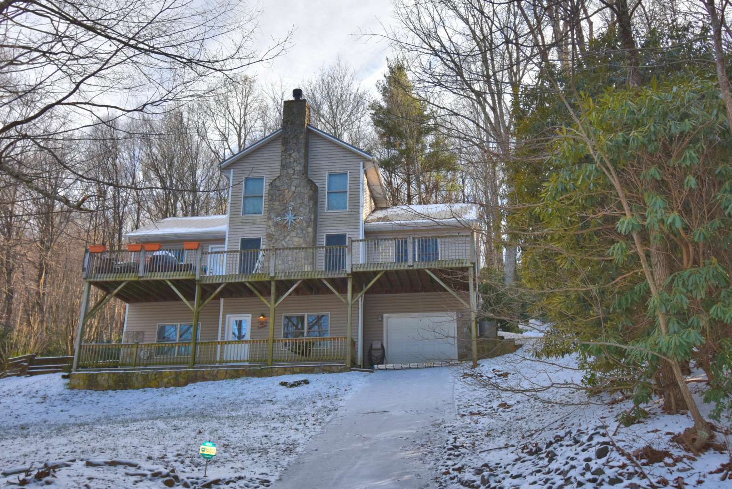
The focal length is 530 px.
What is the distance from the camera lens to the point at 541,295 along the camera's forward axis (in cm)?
744

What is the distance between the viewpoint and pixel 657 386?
609cm

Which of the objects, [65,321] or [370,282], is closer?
[370,282]

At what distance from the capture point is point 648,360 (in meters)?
5.67

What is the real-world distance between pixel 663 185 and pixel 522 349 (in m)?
11.5

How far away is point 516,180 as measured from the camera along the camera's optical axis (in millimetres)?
8309

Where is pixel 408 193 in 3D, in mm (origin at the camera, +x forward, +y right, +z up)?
(25845, 2086, 2470)

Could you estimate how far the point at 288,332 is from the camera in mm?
18022

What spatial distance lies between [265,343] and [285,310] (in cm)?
162

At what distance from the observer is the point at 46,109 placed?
16.8 ft

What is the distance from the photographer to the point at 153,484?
244 inches

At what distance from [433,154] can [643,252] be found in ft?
60.6

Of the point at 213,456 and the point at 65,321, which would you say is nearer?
the point at 213,456

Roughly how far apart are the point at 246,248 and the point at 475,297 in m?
7.98

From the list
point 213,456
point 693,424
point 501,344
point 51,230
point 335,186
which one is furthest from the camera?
point 335,186

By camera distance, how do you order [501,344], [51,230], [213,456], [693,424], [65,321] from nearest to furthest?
[693,424]
[213,456]
[51,230]
[501,344]
[65,321]

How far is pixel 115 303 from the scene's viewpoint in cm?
3037

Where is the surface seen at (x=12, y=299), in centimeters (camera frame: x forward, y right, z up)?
(2446, -1551, -242)

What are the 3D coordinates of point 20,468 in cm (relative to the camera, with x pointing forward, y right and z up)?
(631, -390, -254)

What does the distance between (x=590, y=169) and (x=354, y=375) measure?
1039 centimetres

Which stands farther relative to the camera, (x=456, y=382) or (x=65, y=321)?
(x=65, y=321)

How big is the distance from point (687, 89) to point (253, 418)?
892 cm

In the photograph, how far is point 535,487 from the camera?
520cm
